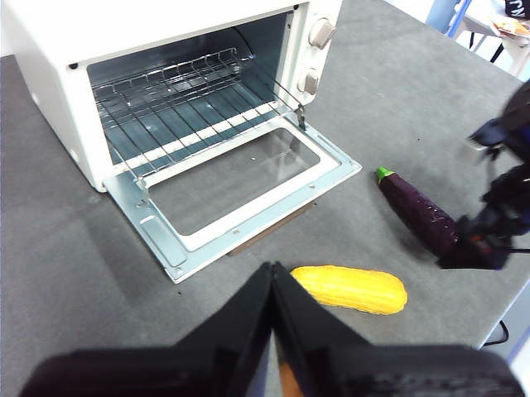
I can touch the yellow corn cob with my fingertips by moving 108 mm right, 165 mm down and 240 mm forward.
The arm's lateral step to align the jaws with the eggplant is 205 mm right.
The distance between the lens and the eggplant is 479 mm.
